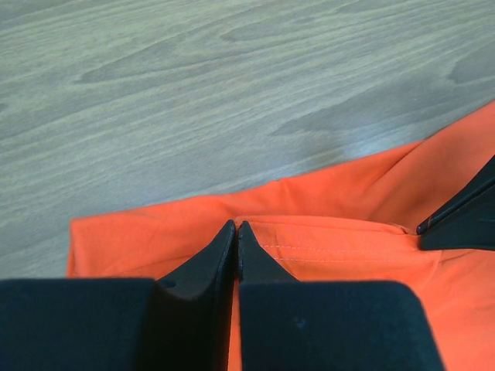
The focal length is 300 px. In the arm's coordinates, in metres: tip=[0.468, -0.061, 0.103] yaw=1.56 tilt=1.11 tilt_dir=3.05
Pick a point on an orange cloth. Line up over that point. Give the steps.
Orange cloth: at (341, 222)
Going straight down, the gripper lands at: (223, 238)
Gap right in the picture ≈ 0.073 m
Gap up in the picture ≈ 0.008 m
Picture right, in the arm's axes = (cos(yaw), sin(yaw)) = (cos(1.56), sin(1.56)) = (0.011, 1.000)
Picture up, in the arm's axes = (-sin(yaw), cos(yaw)) = (-1.000, 0.011)
Move = gap right × picture right + gap up × picture up = 0.073 × (0.011, 1.000) + 0.008 × (-1.000, 0.011) = (-0.007, 0.073) m
Goal = tip + move = (0.468, -0.061) + (-0.007, 0.073) = (0.461, 0.012) m
Length of the move = √((-0.007)² + 0.073²) = 0.073 m
Lined up before moving (within 0.02 m)? 0.073 ≥ 0.02, so no
